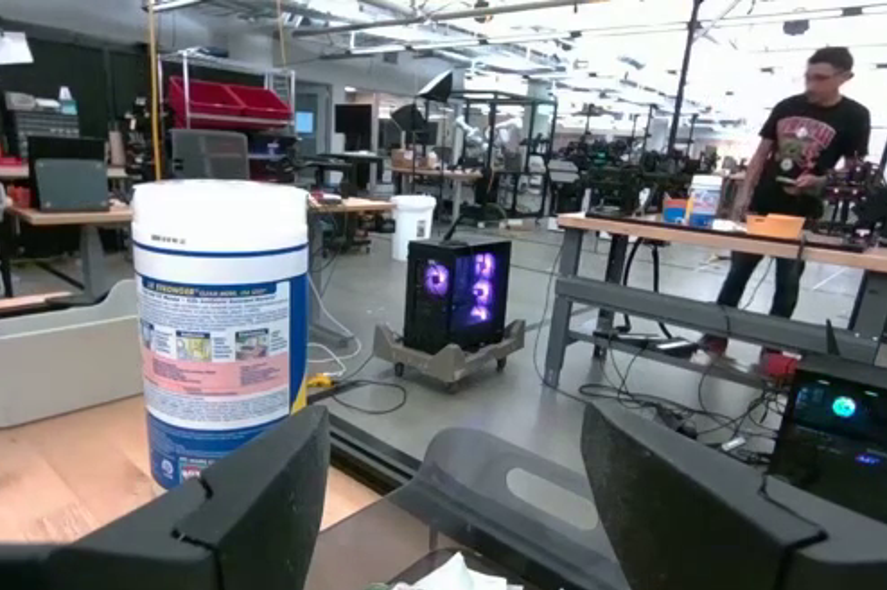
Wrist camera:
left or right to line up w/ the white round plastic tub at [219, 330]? Left.
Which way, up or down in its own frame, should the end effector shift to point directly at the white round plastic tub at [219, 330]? Down.
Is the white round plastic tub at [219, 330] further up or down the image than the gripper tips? Up.
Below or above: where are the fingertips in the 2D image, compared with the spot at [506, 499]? Above.
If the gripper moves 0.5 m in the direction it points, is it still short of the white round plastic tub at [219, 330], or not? No.
